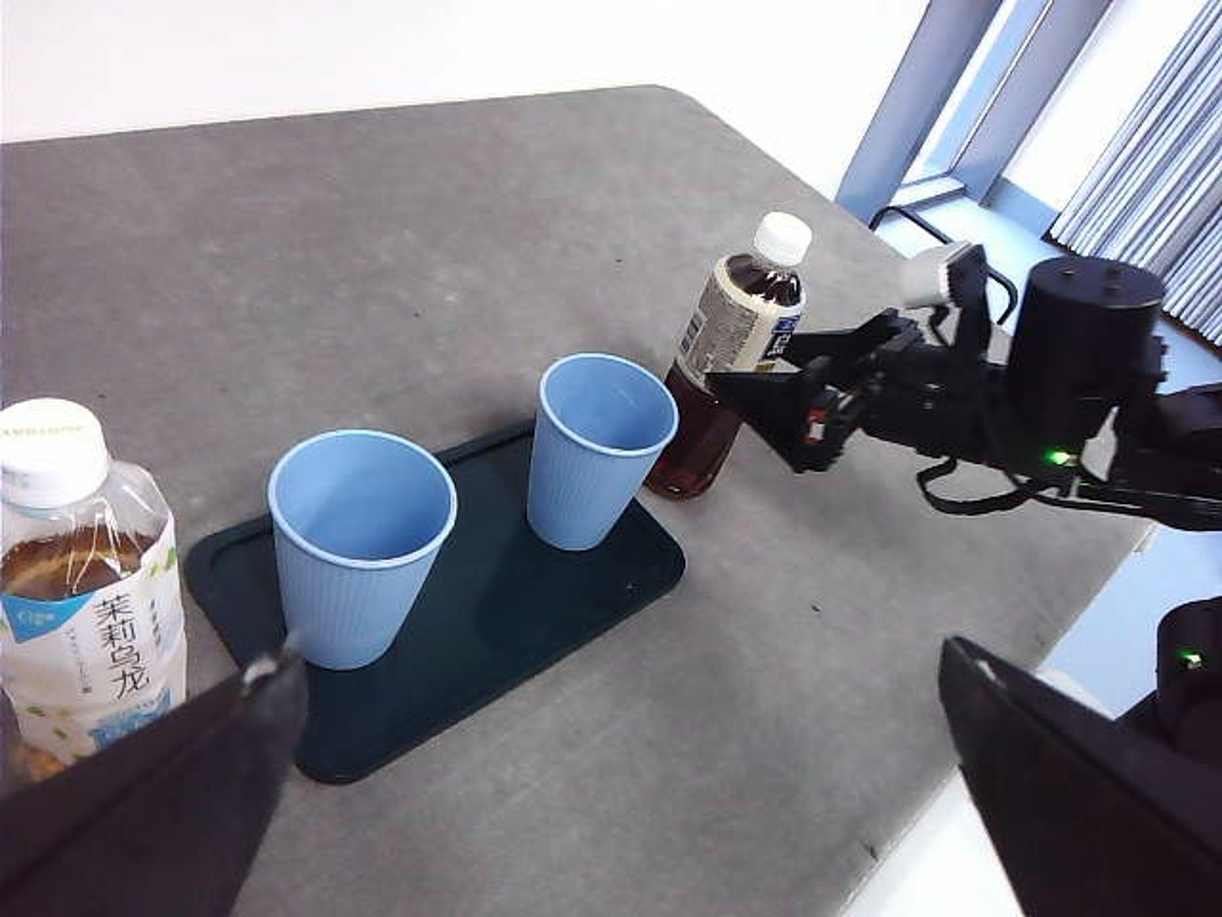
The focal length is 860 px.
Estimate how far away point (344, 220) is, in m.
0.74
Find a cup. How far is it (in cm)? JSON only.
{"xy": [363, 501], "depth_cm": 44.7}
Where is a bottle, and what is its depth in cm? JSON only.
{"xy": [749, 310], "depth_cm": 51.8}
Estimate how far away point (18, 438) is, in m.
0.25
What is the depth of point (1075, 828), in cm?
9.0
